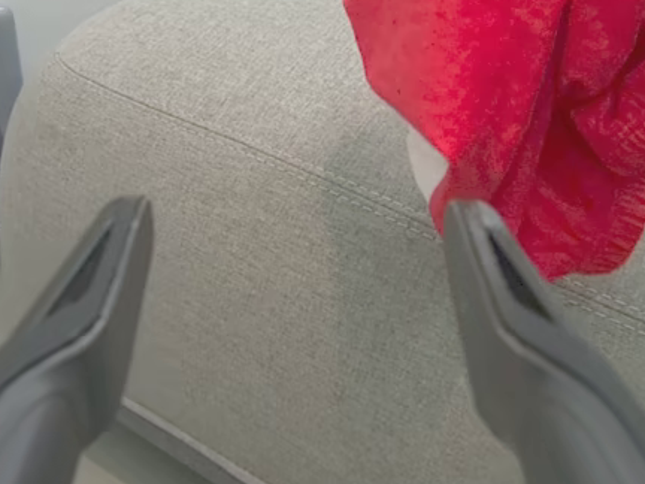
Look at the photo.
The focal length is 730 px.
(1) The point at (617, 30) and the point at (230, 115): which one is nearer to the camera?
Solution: point at (617, 30)
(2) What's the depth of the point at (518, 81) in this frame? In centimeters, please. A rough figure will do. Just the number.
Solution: 26
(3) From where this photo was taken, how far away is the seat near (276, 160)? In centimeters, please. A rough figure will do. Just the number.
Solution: 41
